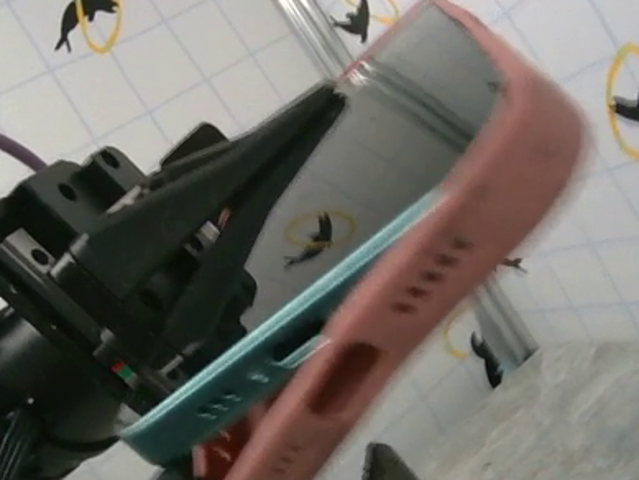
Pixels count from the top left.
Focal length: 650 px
[request] Which of point (43,214) and the phone case at (462,229) is the camera farther from?
[reply] Point (43,214)
[request] Which of point (508,352) and point (202,216) is the camera farther from?
[reply] Point (508,352)
[request] Which of point (18,392) and point (171,475) is the camera farther from?
[reply] Point (18,392)
[request] Which of point (326,232) and point (352,369) is the camera farther from?
[reply] Point (326,232)
